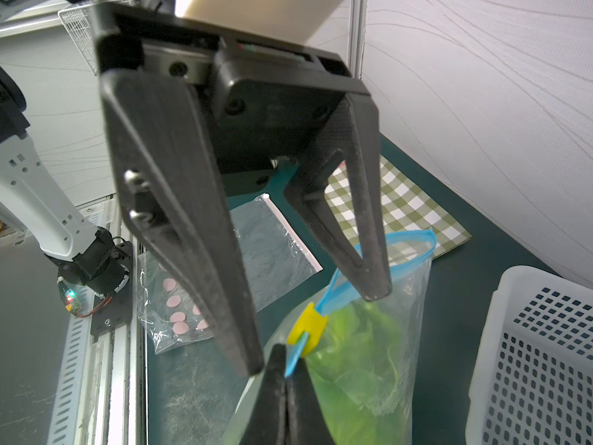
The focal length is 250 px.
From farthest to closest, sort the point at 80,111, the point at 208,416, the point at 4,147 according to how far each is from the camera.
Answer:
1. the point at 80,111
2. the point at 208,416
3. the point at 4,147

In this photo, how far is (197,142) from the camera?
75 mm

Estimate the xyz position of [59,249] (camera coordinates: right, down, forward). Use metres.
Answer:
(-0.372, 0.039, 0.367)

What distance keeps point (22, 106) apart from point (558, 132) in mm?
736

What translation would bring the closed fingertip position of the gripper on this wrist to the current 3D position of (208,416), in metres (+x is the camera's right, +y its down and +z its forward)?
(-0.128, 0.223, 0.276)

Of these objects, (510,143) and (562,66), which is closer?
(562,66)

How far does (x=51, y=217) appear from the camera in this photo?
331 mm

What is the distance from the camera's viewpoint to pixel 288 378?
0.076 meters

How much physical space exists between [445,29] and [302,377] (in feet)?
2.189

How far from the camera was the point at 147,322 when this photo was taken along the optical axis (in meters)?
0.461

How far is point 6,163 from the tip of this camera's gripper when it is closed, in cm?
38.5

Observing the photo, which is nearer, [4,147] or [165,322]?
[4,147]

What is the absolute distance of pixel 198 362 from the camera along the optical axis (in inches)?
16.48

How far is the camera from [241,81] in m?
0.079

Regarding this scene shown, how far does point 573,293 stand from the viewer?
1.162 feet

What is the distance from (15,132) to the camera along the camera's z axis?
25.7cm

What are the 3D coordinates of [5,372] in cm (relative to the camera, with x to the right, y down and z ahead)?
(-52.6, 25.1, 41.9)

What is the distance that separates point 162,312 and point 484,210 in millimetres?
705

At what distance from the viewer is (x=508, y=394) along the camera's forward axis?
0.372 m

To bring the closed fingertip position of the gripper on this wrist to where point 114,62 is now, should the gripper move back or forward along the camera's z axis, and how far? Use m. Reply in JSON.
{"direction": "back", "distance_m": 0.026}

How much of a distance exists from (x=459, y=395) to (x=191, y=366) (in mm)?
413

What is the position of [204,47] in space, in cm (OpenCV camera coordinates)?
(-3.2, -5.7, 8.4)

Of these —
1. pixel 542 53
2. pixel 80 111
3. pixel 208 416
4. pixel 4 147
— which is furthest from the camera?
pixel 80 111

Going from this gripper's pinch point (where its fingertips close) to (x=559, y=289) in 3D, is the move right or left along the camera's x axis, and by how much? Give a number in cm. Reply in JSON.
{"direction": "right", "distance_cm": 35.6}

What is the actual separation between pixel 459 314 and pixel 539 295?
0.358 ft

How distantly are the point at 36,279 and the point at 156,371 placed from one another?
0.400m

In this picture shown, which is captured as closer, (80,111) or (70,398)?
(70,398)
